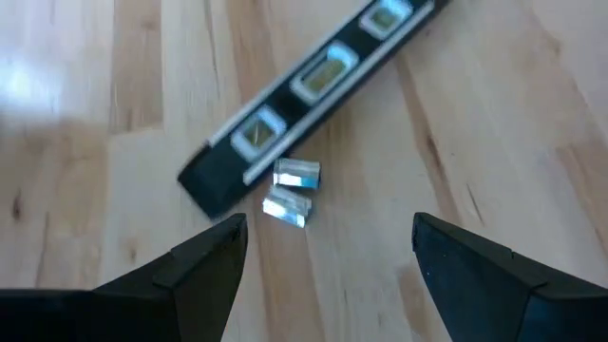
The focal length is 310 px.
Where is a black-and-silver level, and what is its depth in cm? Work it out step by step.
Location: (294, 104)
Edges: (291, 69), (332, 112)
Size in the image = √((332 − 291)² + (112 − 69)²) = 59 px
Real size ≈ 4.0 cm
Depth = focal length × real size ÷ size in the image = 310 × 4.0 ÷ 59 = 21.0 cm
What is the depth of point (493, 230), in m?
0.166
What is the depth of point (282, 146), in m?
0.186
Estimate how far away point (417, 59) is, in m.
0.205
